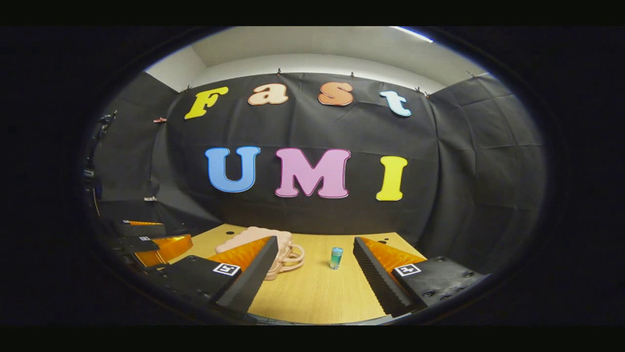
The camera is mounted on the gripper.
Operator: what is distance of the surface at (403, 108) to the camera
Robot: About 23.7 inches from the camera.
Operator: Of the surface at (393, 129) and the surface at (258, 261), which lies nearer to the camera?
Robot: The surface at (258, 261) sits closer.
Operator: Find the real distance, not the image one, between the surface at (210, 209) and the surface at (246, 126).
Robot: It comes to 24.6 inches.
